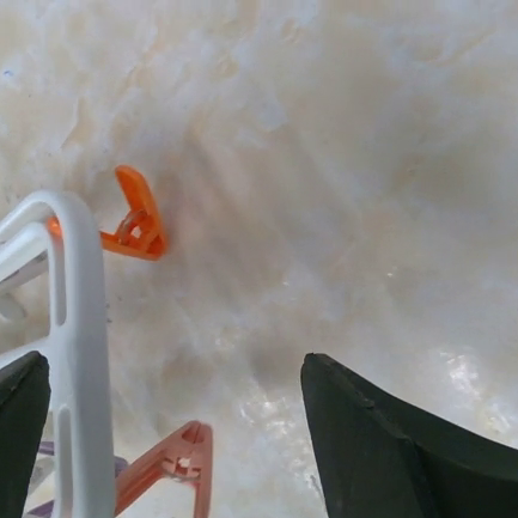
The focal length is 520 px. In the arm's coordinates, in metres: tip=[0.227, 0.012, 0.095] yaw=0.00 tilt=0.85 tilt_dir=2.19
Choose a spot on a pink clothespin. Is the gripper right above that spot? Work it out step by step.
Pink clothespin: pixel (178, 459)
Going straight down, the gripper lands at: (291, 305)
Error right in the picture ≈ -0.021 m
Error up in the picture ≈ -0.054 m
Picture right, in the arm's axes = (cos(yaw), sin(yaw)) = (cos(0.00), sin(0.00)) = (1.000, 0.000)
Picture up, in the arm's axes = (-sin(yaw), cos(yaw)) = (0.000, 1.000)
Move = error right × picture right + error up × picture up = -0.021 × (1.000, 0.000) + (-0.054) × (0.000, 1.000) = (-0.021, -0.054) m
Goal = tip + move = (0.227, 0.012) + (-0.021, -0.054) = (0.206, -0.042) m
Length of the move = √((-0.021)² + (-0.054)²) = 0.058 m
Lined up (within 0.02 m)? 0.058 ≥ 0.02, so no
